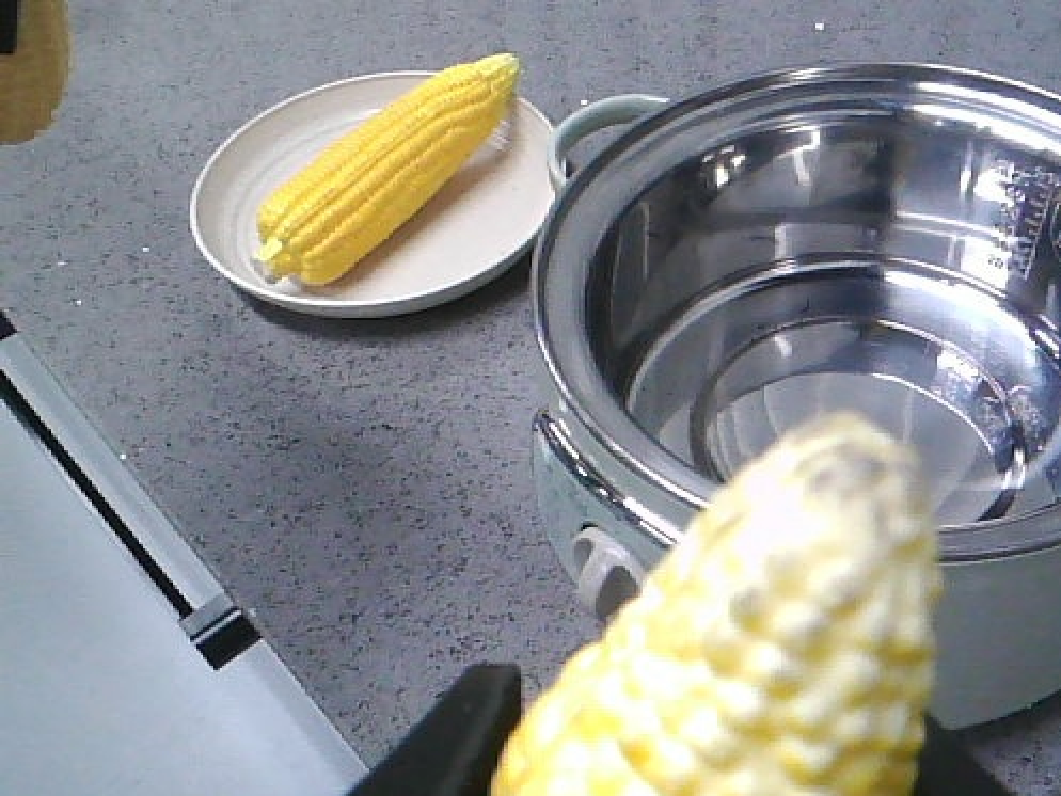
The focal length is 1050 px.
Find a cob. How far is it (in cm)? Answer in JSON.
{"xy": [376, 176], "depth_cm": 54.0}
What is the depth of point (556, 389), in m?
0.332
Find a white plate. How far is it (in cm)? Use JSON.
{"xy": [481, 223], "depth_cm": 57.6}
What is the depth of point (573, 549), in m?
0.357
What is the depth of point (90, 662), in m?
1.253
